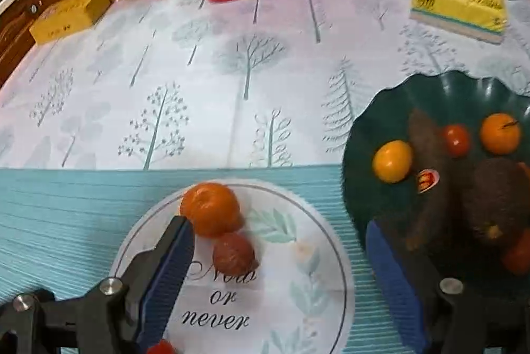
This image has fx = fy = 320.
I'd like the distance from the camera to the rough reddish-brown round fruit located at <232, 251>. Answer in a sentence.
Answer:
The distance between the lens and the rough reddish-brown round fruit located at <232, 251> is 21.5 cm.
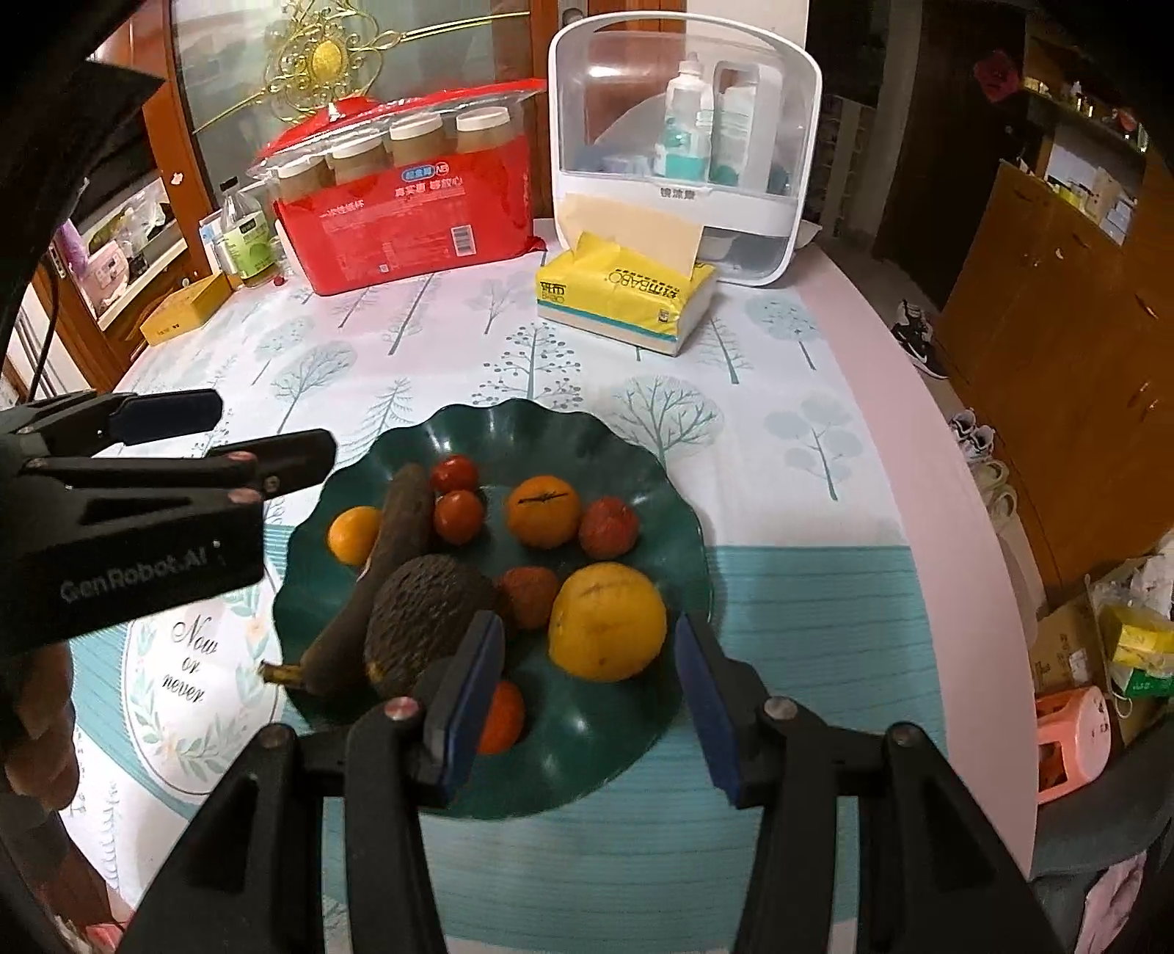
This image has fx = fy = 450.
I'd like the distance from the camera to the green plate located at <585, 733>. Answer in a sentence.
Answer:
The distance between the lens and the green plate located at <585, 733> is 18.3 cm.
